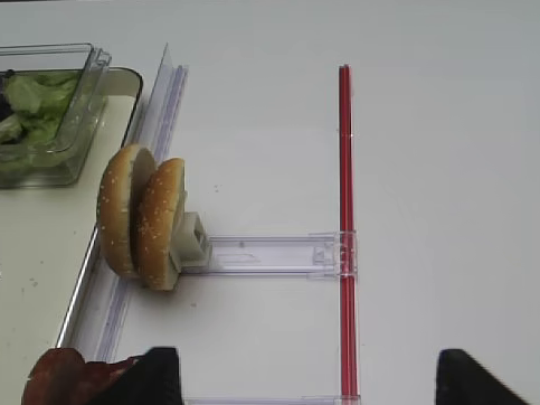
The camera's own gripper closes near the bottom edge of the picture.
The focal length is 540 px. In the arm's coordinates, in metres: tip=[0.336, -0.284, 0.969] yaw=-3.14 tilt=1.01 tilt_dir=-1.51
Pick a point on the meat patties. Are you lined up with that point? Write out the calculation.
Meat patties: pixel (59, 389)
Going straight down, the gripper lands: below the image
Offset right in the image ≈ -0.146 m
Offset up in the image ≈ 0.063 m
Image right, in the arm's axes = (cos(yaw), sin(yaw)) = (cos(-3.14), sin(-3.14)) = (-1.000, -0.002)
Image up, in the arm's axes = (-sin(yaw), cos(yaw)) = (0.002, -1.000)
Move = offset right × image right + offset up × image up = -0.146 × (-1.000, -0.002) + 0.063 × (0.002, -1.000) = (0.146, -0.063) m
Goal = tip + move = (0.336, -0.284) + (0.146, -0.063) = (0.482, -0.347) m
Distance to move = √(0.146² + (-0.063)²) = 0.159 m
Lined up (within 0.02 m)? 0.159 ≥ 0.02, so no
